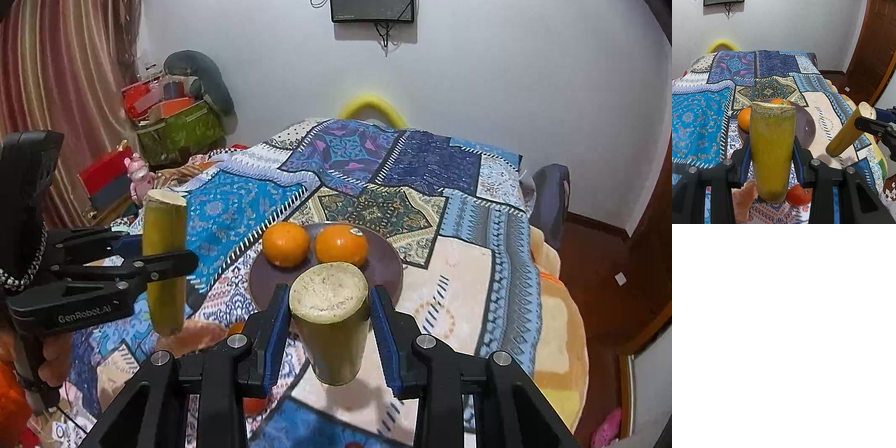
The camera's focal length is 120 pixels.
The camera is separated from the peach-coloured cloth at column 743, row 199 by sixteen centimetres.
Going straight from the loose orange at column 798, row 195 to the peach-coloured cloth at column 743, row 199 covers ten centimetres.
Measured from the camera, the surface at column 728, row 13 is seventy-eight centimetres away.
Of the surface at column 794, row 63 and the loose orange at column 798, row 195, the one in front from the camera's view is the loose orange at column 798, row 195.
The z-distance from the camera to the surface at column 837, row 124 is thirty-five centimetres.
